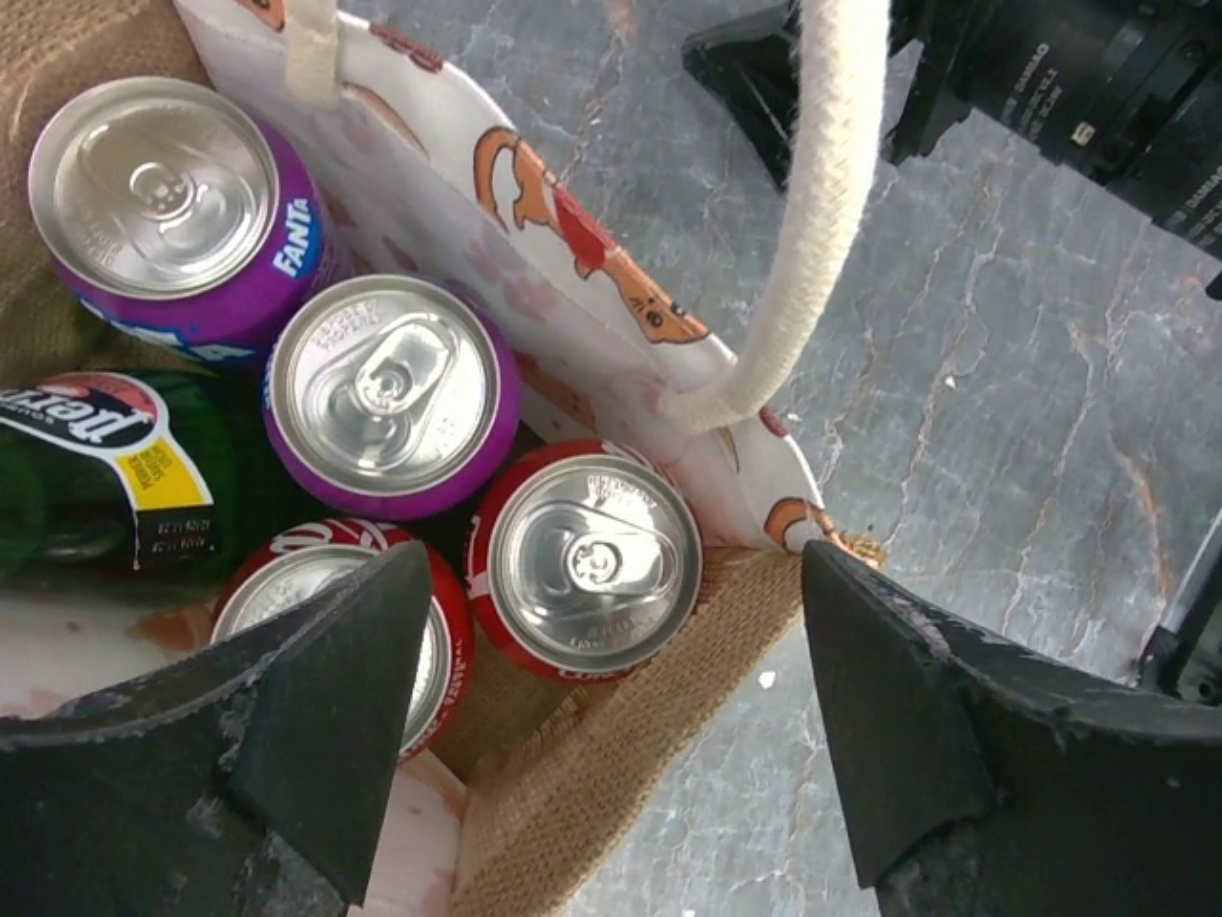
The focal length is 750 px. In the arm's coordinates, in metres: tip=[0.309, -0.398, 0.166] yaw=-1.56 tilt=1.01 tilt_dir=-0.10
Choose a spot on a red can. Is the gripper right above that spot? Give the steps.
Red can: at (583, 549)
Going straight down, the gripper lands at: (589, 552)
Error right in the image ~ -0.001 m
Error up in the image ~ 0.001 m
Image right, in the arm's axes = (cos(yaw), sin(yaw)) = (cos(-1.56), sin(-1.56)) = (0.011, -1.000)
Image up, in the arm's axes = (-sin(yaw), cos(yaw)) = (1.000, 0.011)
Move = error right * image right + error up * image up = -0.001 * (0.011, -1.000) + 0.001 * (1.000, 0.011) = (0.001, 0.001) m
New position = tip + move = (0.309, -0.398) + (0.001, 0.001) = (0.310, -0.397) m
Length of the move = sqrt(0.001**2 + 0.001**2) = 0.001 m
Lined up (within 0.02 m)? 0.001 < 0.02, so yes
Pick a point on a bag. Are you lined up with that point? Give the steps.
Bag: at (434, 190)
Going straight down, the gripper lands at: (589, 552)
Error right in the image ~ -0.038 m
Error up in the image ~ 0.089 m
Image right, in the arm's axes = (cos(yaw), sin(yaw)) = (cos(-1.56), sin(-1.56)) = (0.011, -1.000)
Image up, in the arm's axes = (-sin(yaw), cos(yaw)) = (1.000, 0.011)
Move = error right * image right + error up * image up = -0.038 * (0.011, -1.000) + 0.089 * (1.000, 0.011) = (0.089, 0.039) m
New position = tip + move = (0.309, -0.398) + (0.089, 0.039) = (0.398, -0.359) m
Length of the move = sqrt(0.089**2 + 0.039**2) = 0.097 m
Lined up (within 0.02 m)? 0.097 >= 0.02, so no
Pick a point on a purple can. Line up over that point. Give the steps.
Purple can: at (180, 214)
Going straight down, the gripper lands at: (589, 552)
Error right in the image ~ -0.097 m
Error up in the image ~ 0.080 m
Image right, in the arm's axes = (cos(yaw), sin(yaw)) = (cos(-1.56), sin(-1.56)) = (0.011, -1.000)
Image up, in the arm's axes = (-sin(yaw), cos(yaw)) = (1.000, 0.011)
Move = error right * image right + error up * image up = -0.097 * (0.011, -1.000) + 0.080 * (1.000, 0.011) = (0.079, 0.098) m
New position = tip + move = (0.309, -0.398) + (0.079, 0.098) = (0.388, -0.300) m
Length of the move = sqrt(0.079**2 + 0.098**2) = 0.126 m
Lined up before the move (within 0.02 m)? 0.126 >= 0.02, so no
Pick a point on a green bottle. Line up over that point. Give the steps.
Green bottle: at (142, 472)
Going straight down, the gripper lands at: (589, 552)
Error right in the image ~ -0.098 m
Error up in the image ~ 0.018 m
Image right, in the arm's axes = (cos(yaw), sin(yaw)) = (cos(-1.56), sin(-1.56)) = (0.011, -1.000)
Image up, in the arm's axes = (-sin(yaw), cos(yaw)) = (1.000, 0.011)
Move = error right * image right + error up * image up = -0.098 * (0.011, -1.000) + 0.018 * (1.000, 0.011) = (0.017, 0.098) m
New position = tip + move = (0.309, -0.398) + (0.017, 0.098) = (0.326, -0.300) m
Length of the move = sqrt(0.017**2 + 0.098**2) = 0.099 m
Lined up before the move (within 0.02 m)? 0.099 >= 0.02, so no
